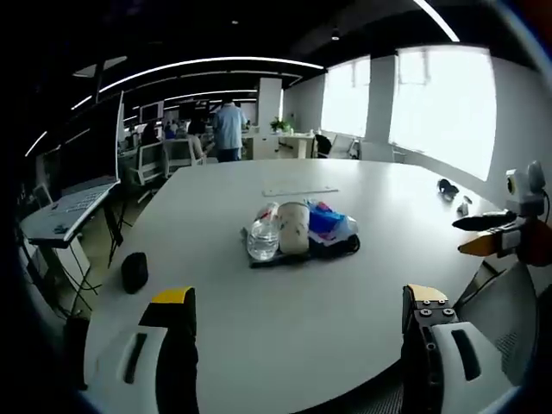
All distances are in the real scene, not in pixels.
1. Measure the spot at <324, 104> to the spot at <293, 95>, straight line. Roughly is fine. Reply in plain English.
~7 feet
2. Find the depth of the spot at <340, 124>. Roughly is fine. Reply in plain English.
Estimated at 12 feet.
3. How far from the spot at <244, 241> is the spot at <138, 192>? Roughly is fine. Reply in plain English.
It's about 11 feet.
